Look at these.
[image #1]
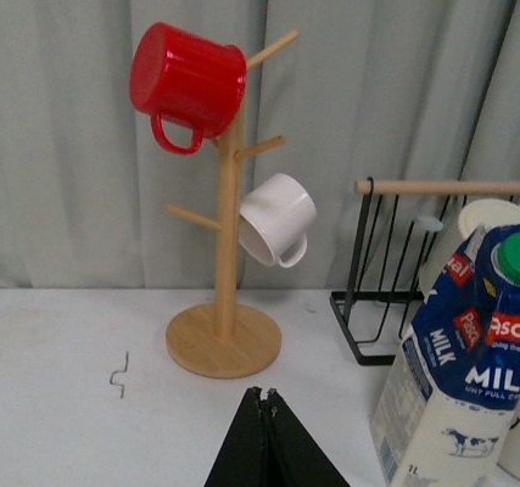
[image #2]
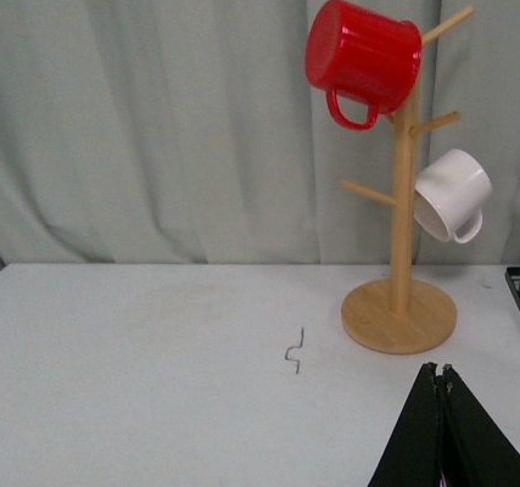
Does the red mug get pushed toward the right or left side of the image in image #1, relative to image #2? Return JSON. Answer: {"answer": "left"}
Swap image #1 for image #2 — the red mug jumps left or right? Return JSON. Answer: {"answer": "right"}
